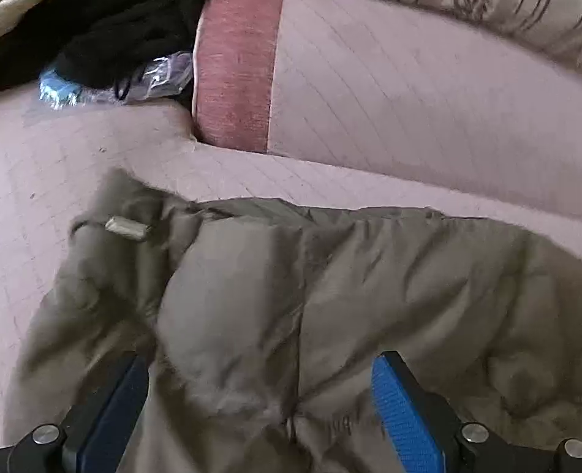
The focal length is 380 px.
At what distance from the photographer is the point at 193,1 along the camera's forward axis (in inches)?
17.24

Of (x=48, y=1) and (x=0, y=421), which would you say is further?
(x=48, y=1)

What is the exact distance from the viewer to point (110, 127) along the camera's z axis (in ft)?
1.36

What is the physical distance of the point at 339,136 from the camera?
18.01 inches

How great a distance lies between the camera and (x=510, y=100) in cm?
43.2

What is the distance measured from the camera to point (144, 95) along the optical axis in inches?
17.90

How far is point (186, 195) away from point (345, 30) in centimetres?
27.2

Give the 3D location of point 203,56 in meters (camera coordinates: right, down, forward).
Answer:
(-0.109, -0.235, 0.437)

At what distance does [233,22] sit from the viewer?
40.8 cm

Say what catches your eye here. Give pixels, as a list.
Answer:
- padded olive jacket (325, 326)

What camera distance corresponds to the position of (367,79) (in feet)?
1.37

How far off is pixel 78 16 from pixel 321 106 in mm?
392

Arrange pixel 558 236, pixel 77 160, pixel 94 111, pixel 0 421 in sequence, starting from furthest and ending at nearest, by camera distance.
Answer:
1. pixel 558 236
2. pixel 94 111
3. pixel 77 160
4. pixel 0 421

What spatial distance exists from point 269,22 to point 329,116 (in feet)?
0.46

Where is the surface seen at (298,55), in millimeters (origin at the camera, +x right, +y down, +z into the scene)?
(12, -213, 406)

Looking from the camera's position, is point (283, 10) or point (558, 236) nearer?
point (283, 10)

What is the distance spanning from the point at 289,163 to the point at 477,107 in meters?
0.26

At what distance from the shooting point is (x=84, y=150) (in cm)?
38.2
